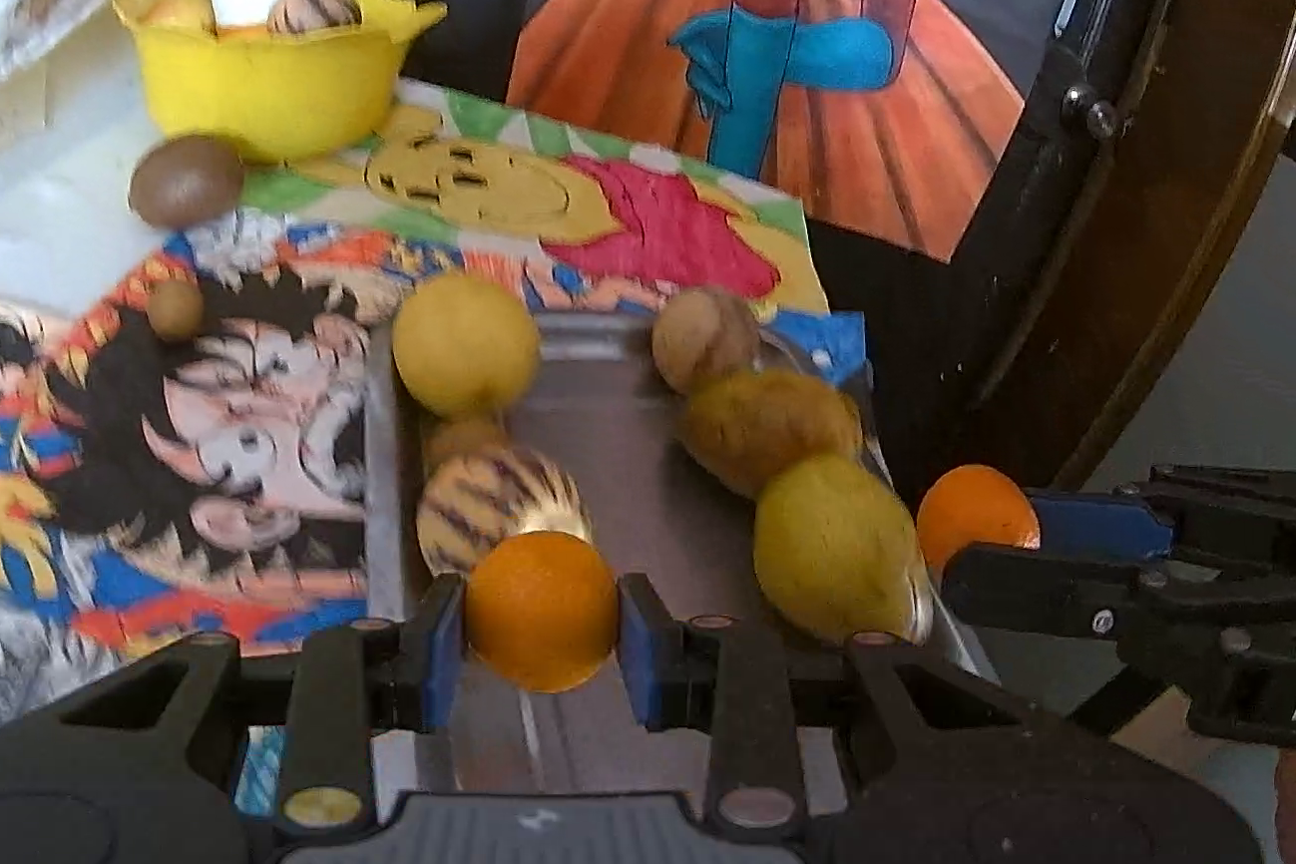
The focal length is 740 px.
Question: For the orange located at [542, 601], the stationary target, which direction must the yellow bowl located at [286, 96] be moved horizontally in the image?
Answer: right

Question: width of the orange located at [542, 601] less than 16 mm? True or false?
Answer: false

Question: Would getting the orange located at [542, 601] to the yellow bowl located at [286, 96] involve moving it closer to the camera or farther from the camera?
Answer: farther

